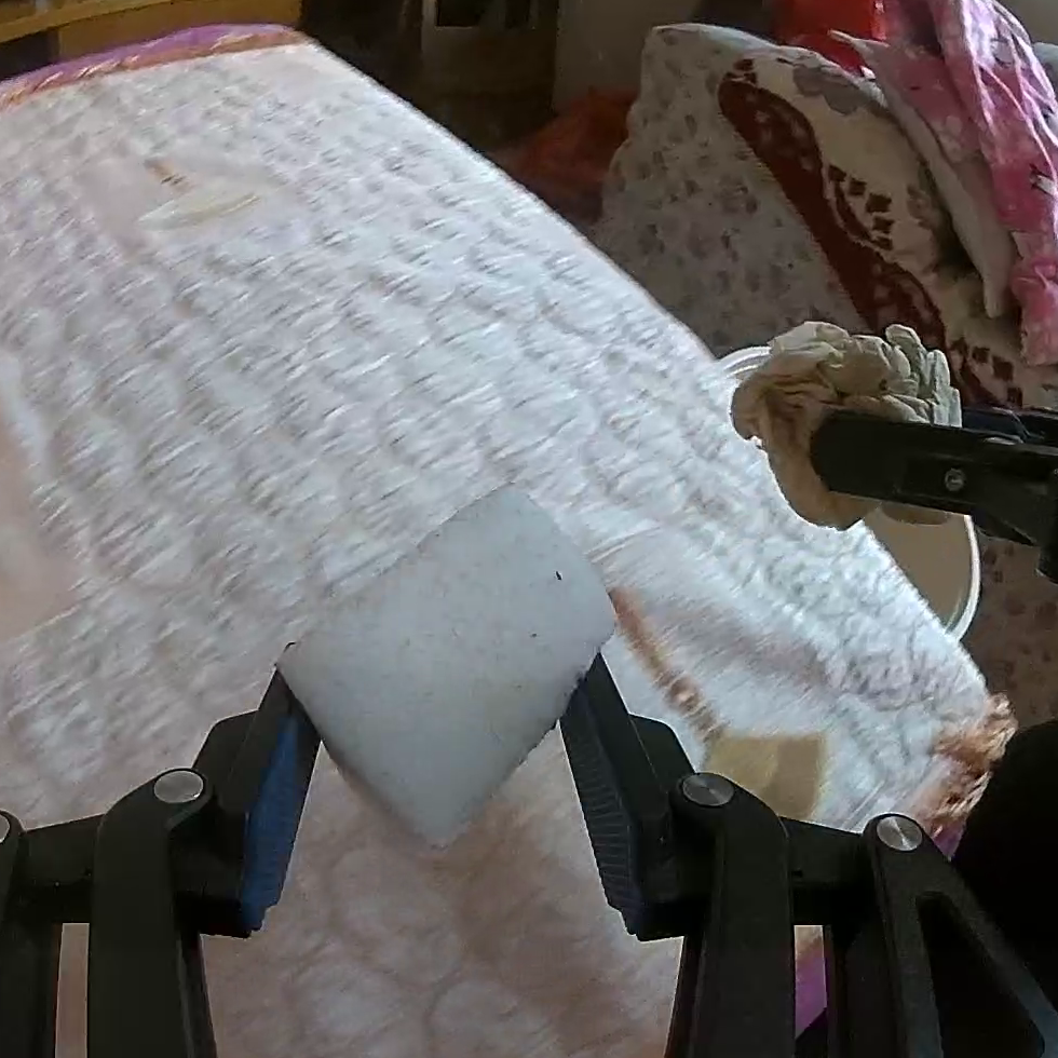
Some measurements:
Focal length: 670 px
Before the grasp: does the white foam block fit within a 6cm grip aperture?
yes

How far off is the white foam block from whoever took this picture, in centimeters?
10cm

